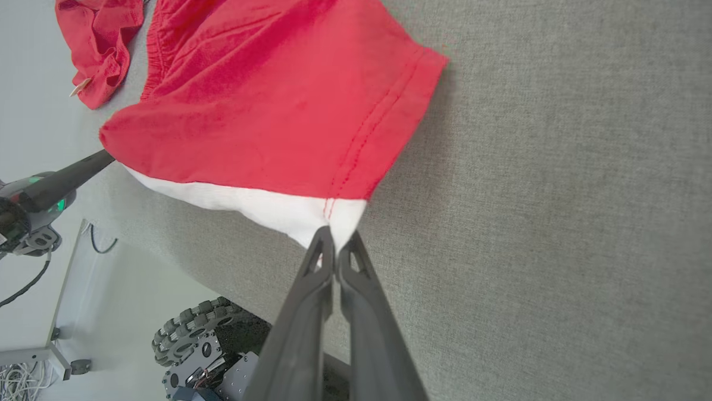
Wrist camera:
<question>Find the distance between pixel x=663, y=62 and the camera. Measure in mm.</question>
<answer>128</answer>
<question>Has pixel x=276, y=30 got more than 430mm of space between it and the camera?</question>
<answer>no</answer>
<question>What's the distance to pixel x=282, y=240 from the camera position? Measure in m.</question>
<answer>0.207</answer>
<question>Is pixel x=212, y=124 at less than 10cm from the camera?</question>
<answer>no</answer>
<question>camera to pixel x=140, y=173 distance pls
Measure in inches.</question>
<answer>8.5</answer>
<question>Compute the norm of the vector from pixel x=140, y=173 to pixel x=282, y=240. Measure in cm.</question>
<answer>12.3</answer>
